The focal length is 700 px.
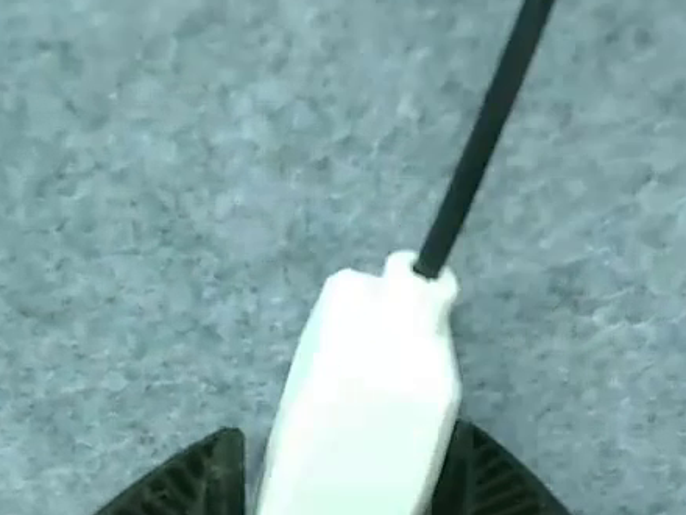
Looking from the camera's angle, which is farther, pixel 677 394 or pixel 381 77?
pixel 677 394

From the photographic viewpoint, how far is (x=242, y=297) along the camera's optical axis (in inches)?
4.50

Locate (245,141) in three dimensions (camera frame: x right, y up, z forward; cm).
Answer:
(-1.5, 1.7, 10.6)

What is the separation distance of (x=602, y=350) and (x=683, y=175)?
0.031 meters

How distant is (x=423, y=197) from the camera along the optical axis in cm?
11.0

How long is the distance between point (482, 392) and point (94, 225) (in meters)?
0.070

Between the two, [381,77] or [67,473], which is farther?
[67,473]

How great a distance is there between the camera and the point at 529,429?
12.5 cm

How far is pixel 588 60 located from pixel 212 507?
0.279 feet

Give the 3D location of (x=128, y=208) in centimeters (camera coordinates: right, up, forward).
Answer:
(-3.3, 0.8, 10.9)

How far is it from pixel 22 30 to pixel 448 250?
0.227ft

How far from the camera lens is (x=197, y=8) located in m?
0.100

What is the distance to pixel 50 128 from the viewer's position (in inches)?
4.10

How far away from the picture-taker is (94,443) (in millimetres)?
122

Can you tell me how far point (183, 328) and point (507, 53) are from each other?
0.065 m

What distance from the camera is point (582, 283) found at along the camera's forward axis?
11.6 cm

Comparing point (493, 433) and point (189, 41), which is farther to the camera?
point (493, 433)

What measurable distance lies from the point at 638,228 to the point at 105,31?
8.5 centimetres

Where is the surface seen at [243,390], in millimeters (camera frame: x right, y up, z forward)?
(-17, -23, 120)

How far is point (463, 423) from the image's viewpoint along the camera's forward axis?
0.388 feet

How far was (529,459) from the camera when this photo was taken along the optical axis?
12.7 cm
